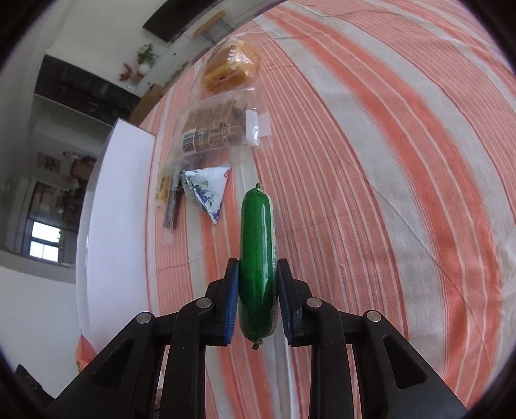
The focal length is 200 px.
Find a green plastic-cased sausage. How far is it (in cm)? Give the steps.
Location: (258, 254)
Edge pixels: (239, 266), (276, 266)
Apparent span = 276 - 239 = 37 px
Actual span ≈ 2.0 cm
Distance from the camera = focal length * actual span / apparent span = 200 * 2.0 / 37 = 10.8 cm
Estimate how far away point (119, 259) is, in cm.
25.5
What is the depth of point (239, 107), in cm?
17.8
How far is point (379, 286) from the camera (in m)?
0.088
